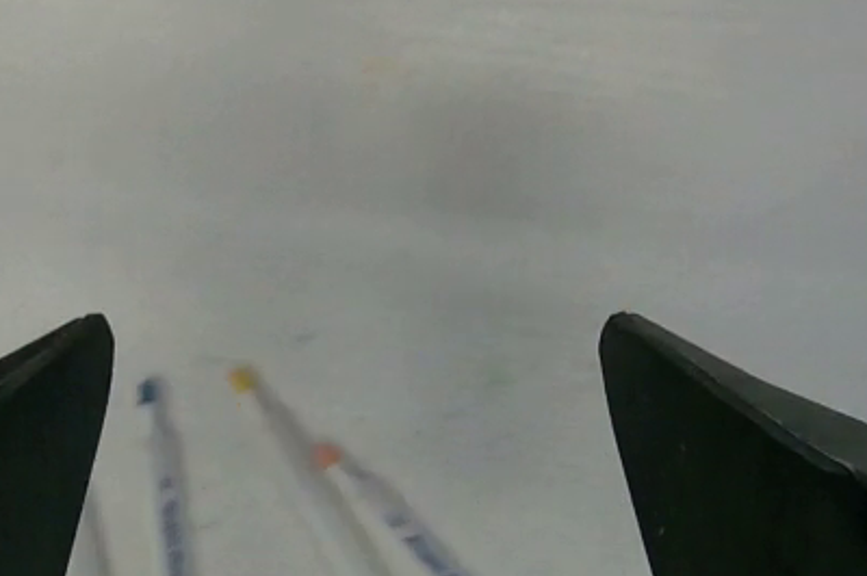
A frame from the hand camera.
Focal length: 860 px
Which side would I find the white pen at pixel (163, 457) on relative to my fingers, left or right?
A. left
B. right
A.

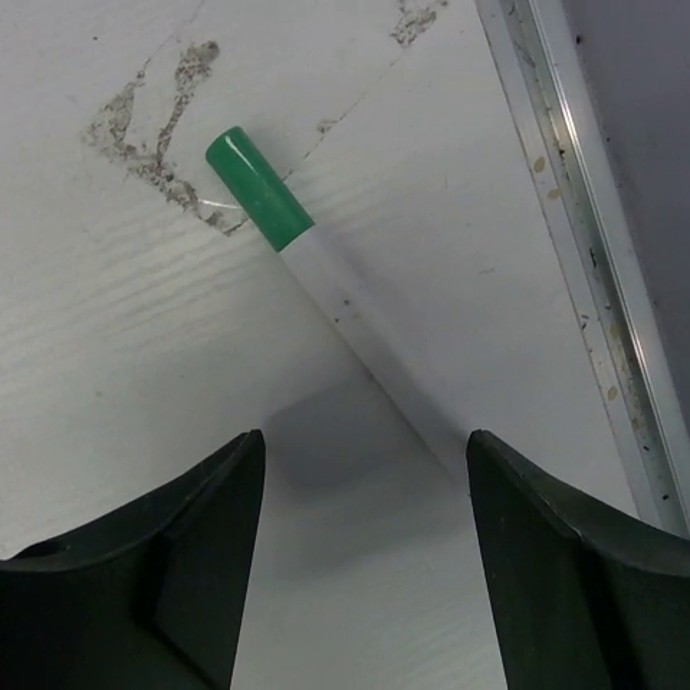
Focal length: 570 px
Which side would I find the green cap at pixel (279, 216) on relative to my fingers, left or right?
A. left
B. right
A.

